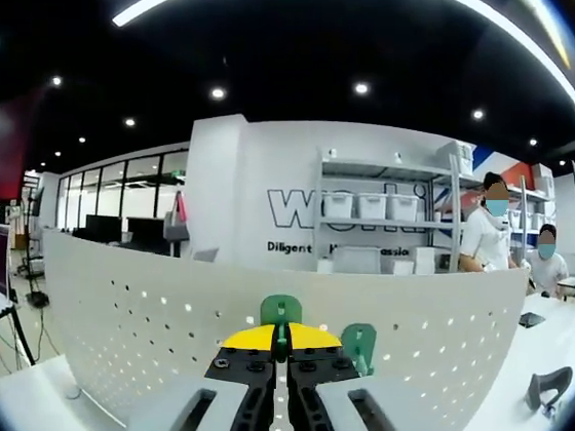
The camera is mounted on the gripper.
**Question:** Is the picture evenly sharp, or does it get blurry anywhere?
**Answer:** It is fairly clear in the middle but blurry toward the outer edges.

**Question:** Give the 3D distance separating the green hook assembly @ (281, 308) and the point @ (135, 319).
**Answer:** about 0.16 metres

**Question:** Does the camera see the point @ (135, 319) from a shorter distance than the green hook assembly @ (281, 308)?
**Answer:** no

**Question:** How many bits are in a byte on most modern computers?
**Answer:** Eight

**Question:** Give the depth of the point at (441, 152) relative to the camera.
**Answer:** about 2.19 metres

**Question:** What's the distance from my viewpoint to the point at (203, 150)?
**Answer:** about 2.51 metres

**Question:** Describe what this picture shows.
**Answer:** A gripper faces a white perforated board with green and yellow pieces on it, in a bright room with storage shelves, wall lettering and two people in white at the right.

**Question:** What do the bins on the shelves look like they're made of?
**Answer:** Plastic

